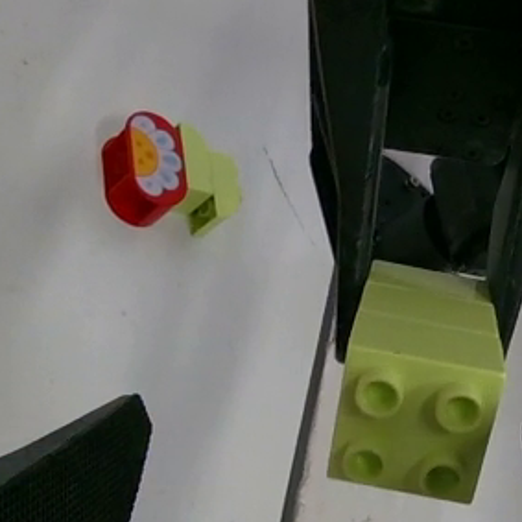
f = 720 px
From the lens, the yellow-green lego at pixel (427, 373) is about six inches away.
